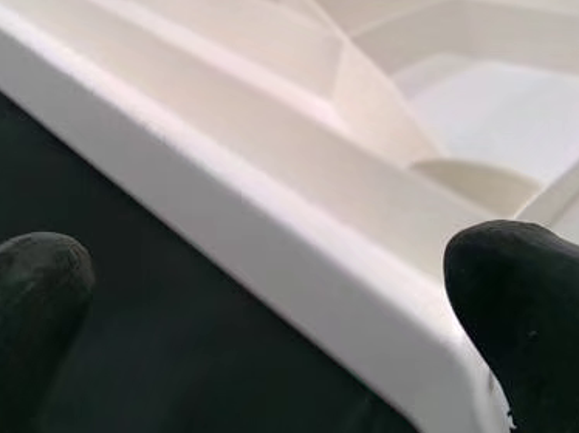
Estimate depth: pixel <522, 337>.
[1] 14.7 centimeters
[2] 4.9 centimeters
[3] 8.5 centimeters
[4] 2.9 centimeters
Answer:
3
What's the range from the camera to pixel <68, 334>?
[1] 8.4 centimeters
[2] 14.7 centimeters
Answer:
1
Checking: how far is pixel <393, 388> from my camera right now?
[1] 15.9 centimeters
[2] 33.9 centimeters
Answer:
1
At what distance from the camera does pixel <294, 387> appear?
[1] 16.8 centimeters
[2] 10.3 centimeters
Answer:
1
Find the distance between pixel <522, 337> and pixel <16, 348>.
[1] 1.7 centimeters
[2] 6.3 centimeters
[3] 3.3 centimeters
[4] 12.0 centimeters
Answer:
2
